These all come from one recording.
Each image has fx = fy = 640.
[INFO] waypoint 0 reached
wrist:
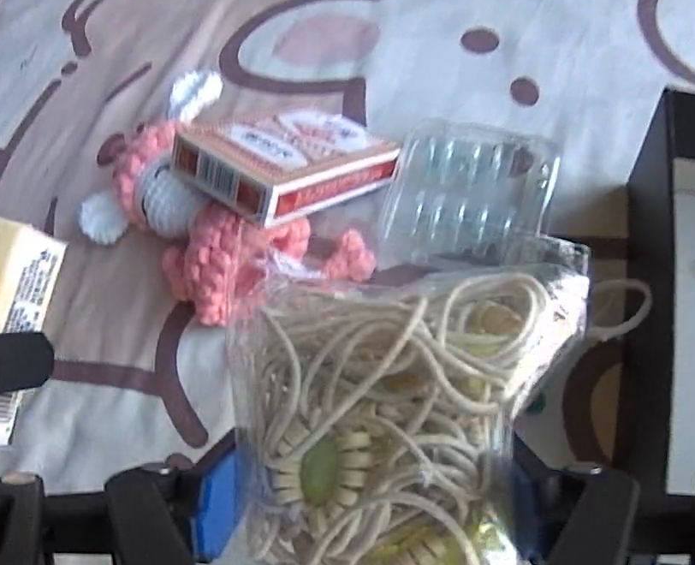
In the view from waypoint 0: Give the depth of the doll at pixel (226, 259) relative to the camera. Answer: Roughly 10 inches.
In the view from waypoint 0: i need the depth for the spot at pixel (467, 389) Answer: Roughly 5 inches.
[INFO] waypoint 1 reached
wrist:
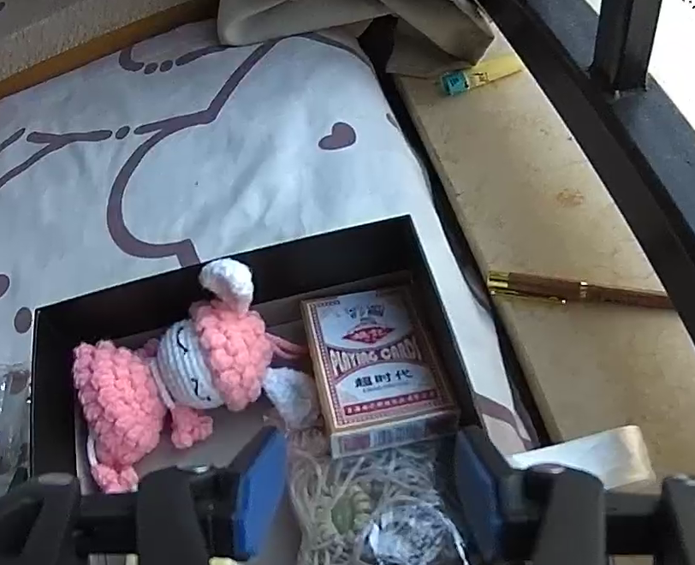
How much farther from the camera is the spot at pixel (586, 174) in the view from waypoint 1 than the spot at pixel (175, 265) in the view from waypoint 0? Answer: 6 inches.
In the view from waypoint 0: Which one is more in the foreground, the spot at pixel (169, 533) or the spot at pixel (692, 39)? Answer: The spot at pixel (169, 533).
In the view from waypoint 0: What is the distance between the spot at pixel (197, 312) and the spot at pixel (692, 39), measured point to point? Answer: Roughly 12 inches.
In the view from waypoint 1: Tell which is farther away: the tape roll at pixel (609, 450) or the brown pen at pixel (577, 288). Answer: The brown pen.
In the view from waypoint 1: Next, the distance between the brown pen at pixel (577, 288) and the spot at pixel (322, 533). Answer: Roughly 9 inches.
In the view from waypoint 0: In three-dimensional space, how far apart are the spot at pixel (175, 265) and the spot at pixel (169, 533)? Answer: Roughly 9 inches.
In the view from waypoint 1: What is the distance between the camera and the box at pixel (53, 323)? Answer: Roughly 12 inches.
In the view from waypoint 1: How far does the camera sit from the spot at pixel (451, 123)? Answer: Roughly 19 inches.
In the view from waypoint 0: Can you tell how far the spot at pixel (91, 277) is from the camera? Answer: Roughly 12 inches.
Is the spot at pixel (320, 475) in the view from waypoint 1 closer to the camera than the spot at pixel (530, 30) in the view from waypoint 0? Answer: Yes.
